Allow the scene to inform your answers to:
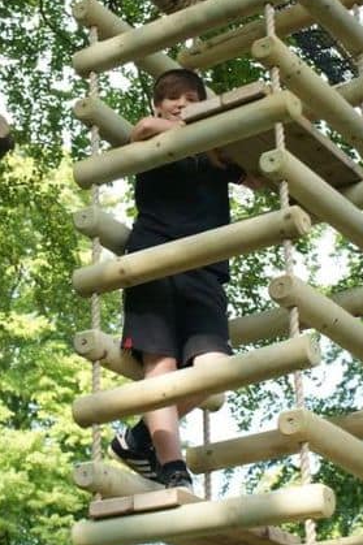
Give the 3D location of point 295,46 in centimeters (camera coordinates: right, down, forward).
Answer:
(64, -127, 822)

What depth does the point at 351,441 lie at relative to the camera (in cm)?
338

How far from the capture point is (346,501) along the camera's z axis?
10.9 meters

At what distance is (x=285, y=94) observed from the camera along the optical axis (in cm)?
342

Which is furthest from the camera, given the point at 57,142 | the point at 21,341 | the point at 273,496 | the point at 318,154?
the point at 21,341

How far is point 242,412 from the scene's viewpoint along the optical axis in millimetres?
9950

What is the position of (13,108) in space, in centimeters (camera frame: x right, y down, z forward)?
(-104, -102, 915)

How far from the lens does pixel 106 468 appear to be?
338cm

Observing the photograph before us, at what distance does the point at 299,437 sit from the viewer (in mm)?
3136

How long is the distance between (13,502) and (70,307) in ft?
12.4

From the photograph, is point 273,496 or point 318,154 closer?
point 273,496

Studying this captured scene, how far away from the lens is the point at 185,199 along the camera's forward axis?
4.00 metres

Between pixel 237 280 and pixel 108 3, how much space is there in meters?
1.90

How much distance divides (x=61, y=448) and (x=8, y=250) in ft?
17.3

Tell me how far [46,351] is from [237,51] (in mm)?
10508

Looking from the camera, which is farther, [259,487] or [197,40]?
[259,487]

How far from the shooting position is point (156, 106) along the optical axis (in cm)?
409

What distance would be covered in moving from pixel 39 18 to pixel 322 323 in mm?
6272

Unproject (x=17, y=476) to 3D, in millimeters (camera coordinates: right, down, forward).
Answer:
(-1482, 1843, 13469)

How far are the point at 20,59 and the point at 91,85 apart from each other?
5.27 metres

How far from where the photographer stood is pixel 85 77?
404 cm

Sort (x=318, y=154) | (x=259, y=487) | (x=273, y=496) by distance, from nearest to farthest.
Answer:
(x=273, y=496)
(x=318, y=154)
(x=259, y=487)

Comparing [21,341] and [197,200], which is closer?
[197,200]
